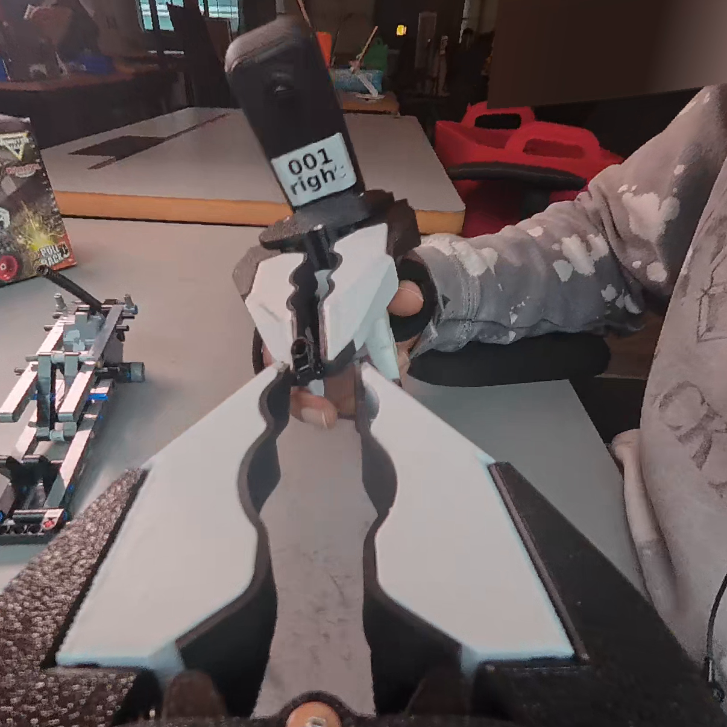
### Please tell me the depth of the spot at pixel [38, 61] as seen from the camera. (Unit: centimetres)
The camera is 283.5 cm from the spot at pixel [38, 61].

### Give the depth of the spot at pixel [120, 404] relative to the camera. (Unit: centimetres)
Estimated at 33.6 cm.

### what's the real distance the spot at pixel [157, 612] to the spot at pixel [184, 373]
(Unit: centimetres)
33.1 cm

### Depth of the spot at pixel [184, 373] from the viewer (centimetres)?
Depth: 37.3 cm.

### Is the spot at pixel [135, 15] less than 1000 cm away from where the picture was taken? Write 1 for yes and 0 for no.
1

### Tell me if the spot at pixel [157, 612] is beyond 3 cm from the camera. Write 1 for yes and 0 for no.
1

